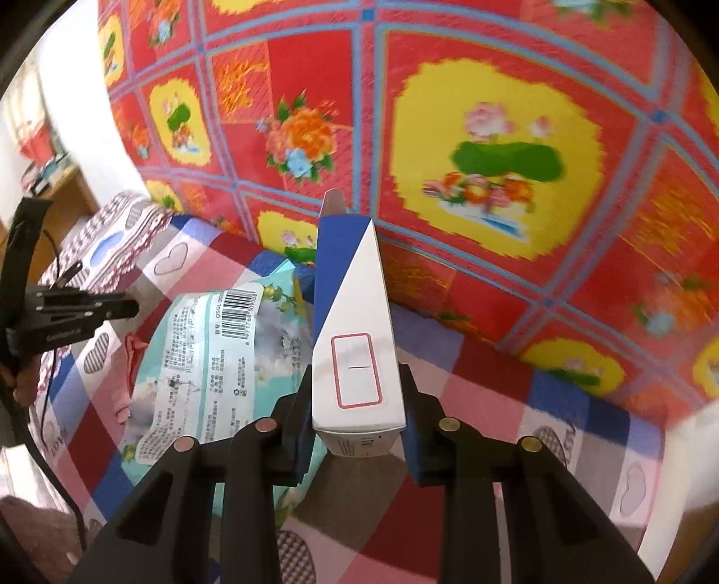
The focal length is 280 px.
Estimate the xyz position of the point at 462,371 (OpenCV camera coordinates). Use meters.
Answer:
(0.083, 0.057, 0.210)

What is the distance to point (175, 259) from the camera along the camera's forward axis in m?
0.29

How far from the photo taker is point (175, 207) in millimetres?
352

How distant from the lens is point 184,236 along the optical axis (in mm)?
311

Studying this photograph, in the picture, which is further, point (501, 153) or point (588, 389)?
point (588, 389)

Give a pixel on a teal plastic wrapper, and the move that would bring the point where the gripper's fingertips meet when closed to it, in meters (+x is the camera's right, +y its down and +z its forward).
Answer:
(210, 354), offset (-0.113, 0.003, 0.054)

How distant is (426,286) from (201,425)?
0.21 meters

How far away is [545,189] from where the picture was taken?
0.11m

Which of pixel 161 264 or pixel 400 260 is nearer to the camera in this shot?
pixel 400 260

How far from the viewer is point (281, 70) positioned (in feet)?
0.41

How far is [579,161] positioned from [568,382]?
0.20 m

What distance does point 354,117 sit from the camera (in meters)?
0.14

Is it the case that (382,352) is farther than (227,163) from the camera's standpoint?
No

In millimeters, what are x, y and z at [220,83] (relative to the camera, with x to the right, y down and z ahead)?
(-110, -171, 145)

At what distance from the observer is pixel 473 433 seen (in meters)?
0.07

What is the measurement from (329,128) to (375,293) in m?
0.11

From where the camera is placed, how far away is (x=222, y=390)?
179 mm

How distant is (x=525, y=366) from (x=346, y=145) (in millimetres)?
227
